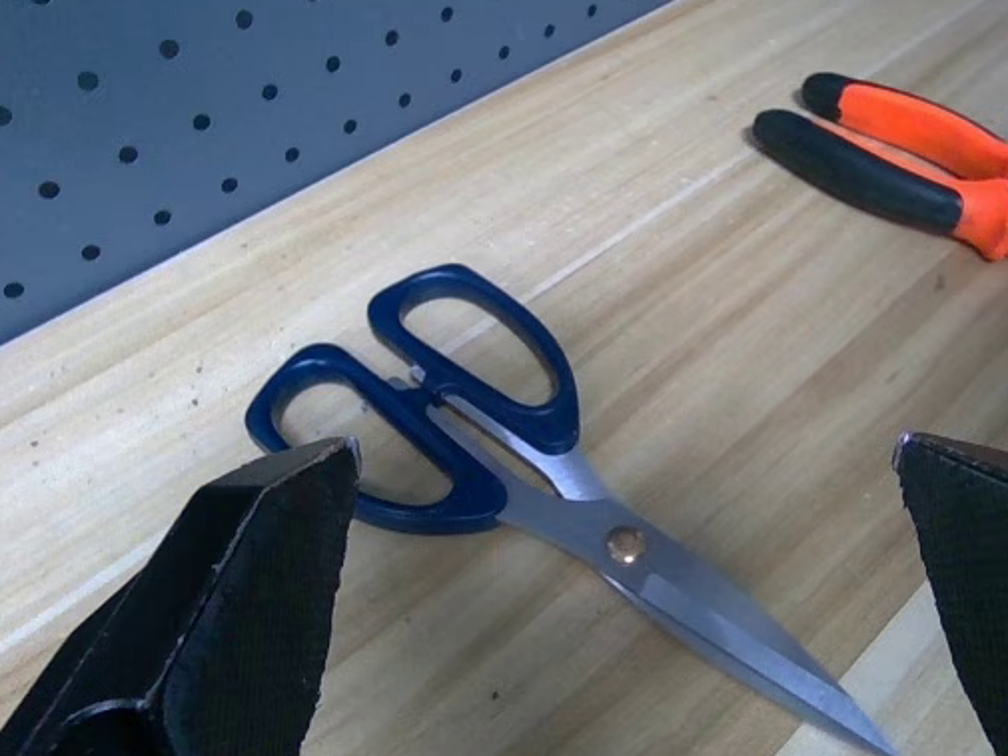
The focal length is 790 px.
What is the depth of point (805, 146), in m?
0.273
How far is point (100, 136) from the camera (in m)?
0.237
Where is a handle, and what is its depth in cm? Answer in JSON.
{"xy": [545, 425], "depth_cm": 20.9}
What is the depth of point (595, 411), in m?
0.217
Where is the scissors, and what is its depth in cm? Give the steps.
Pixel: (661, 579)
Edge pixels: (396, 379), (883, 734)
Size in the image = √((883 − 396)² + (734 − 379)²) = 603 px
True size ≈ 14.8 cm
Depth = focal length × true size / size in the image = 790 × 14.8 / 603 = 19.4 cm
